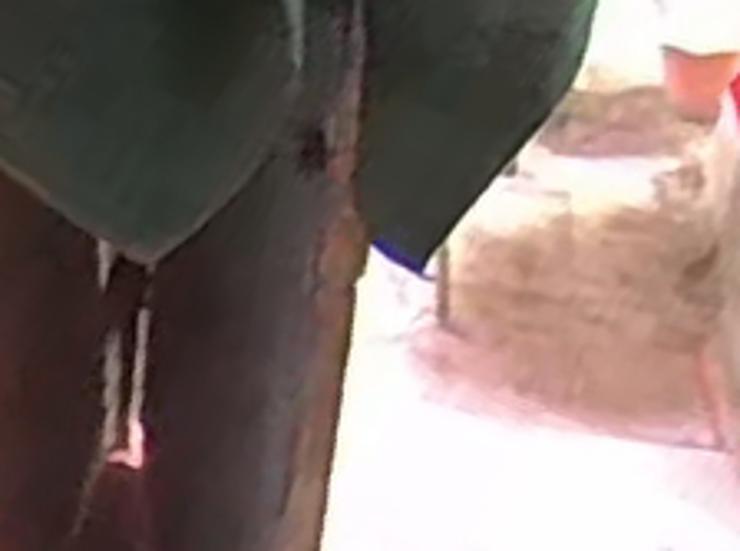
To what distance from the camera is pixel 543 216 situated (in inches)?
108.04

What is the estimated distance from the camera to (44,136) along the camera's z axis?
1.03 meters

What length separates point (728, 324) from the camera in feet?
8.20

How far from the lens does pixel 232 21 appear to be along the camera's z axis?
97.7 cm

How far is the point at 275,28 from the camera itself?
98.0 centimetres

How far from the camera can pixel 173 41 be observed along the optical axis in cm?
98.9

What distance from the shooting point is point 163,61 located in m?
1.00

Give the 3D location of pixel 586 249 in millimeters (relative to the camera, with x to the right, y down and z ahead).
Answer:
(305, -39, 2689)

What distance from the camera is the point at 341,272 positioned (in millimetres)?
1266

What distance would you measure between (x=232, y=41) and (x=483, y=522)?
4.471 ft

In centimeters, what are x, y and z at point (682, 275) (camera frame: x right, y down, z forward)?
(43.7, -0.2, 268.9)

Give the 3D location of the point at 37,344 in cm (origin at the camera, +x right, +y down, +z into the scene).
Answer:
(-26.4, 5.6, 146.2)

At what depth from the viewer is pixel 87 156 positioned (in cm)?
105.0

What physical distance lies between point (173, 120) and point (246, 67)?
57 mm
